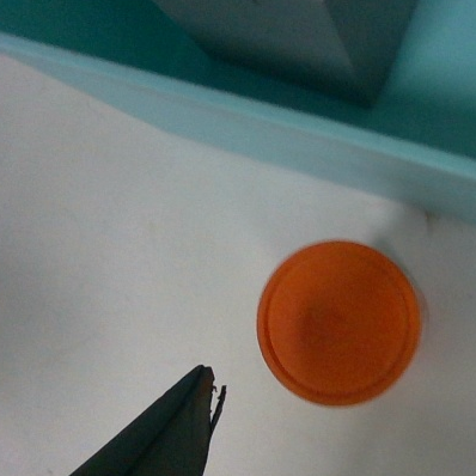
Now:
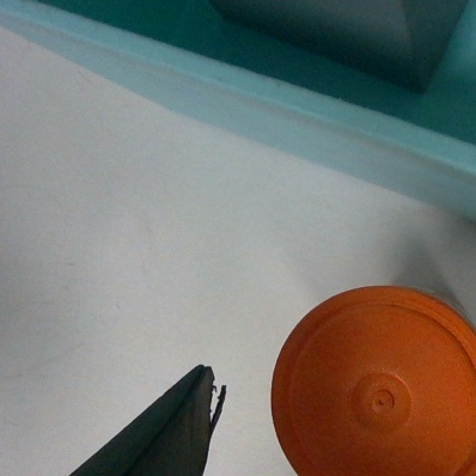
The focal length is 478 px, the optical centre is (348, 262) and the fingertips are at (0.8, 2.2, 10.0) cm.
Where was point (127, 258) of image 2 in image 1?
[134, 258]
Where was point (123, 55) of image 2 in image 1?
[127, 83]
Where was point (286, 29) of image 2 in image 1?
[260, 63]
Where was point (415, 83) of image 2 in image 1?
[364, 101]
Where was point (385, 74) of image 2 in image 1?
[341, 96]
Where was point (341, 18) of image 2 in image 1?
[301, 54]
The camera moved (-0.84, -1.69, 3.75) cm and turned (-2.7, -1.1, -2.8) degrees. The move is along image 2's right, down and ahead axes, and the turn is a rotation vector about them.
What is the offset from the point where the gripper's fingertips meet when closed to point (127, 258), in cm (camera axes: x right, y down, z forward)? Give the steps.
Same point in image 1: (134, 258)
Lens distortion: small
With the camera's turn undone = (134, 258) rotated by (2.7, 1.1, 2.8) degrees = (145, 225)
Parallax in y = 225 - 258 = -33 px
Pixels from centre = 225 - 262 = -37 px
Depth = (focal length × move down - pixels from centre × move ahead) / parallax = (478 × (-1.69) - (-37) × 3.75) / (-33) = (-807.82 - (-138.75)) / (-33) = -669.07 / (-33) = 20.3 cm
Right of the camera = (x - centre x) × depth / focal length = (127 - 348) × 20.3 / 478 = -9.4 cm
Down from the camera = (y - centre y) × depth / focal length = (258 - 262) × 20.3 / 478 = -0.2 cm
From the fingertips = (right, down, depth) - fingertips = (-9.4, -0.2, 20.3) - (0.8, 2.2, 10.0) = (-10.2, -2.4, 10.3) cm
Between the fingers? no
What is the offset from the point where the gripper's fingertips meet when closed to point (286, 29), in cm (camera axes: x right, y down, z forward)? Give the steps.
Same point in image 1: (260, 63)
Lens distortion: small
With the camera's turn undone = (260, 63) rotated by (2.7, 1.1, 2.8) degrees = (278, 33)
Parallax in x = 278 - 286 = -8 px, too small to triangulate
Estimated depth ≈ 17.0 cm
Right of the camera = (x - centre x) × depth / focal length = (286 - 348) × 17.0 / 478 = -2.2 cm
Down from the camera = (y - centre y) × depth / focal length = (29 - 262) × 17.0 / 478 = -8.3 cm
From the fingertips = (right, down, depth) - fingertips = (-2.2, -8.3, 17.0) - (0.8, 2.2, 10.0) = (-3.0, -10.5, 7.0) cm
Between the fingers? no
